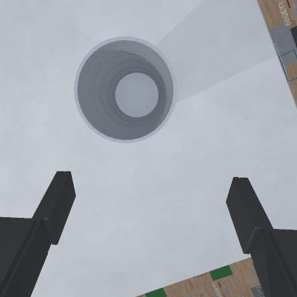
Prompt: What is the distance between the camera and the cup located at (125, 90), in metres?
Response: 0.300 m

Prompt: How far off is the point at (100, 135) from whoever took this picture, in metres?
Response: 0.207 m

Prompt: From where this photo was taken, how far away is the point at (25, 215), in metres?
Response: 0.348 m

Prompt: the depth at the point at (117, 244), in metres?
Response: 0.350 m

Prompt: What depth would a depth sensor at the camera report for the point at (293, 177), in metres?
Response: 0.316 m

Prompt: I want to know how far the point at (79, 265) is from the camera. Answer in metres.
Response: 0.361 m

Prompt: Give an estimate of the distance between the cup located at (125, 90) and the point at (117, 244). Answer in metres.
Response: 0.228 m

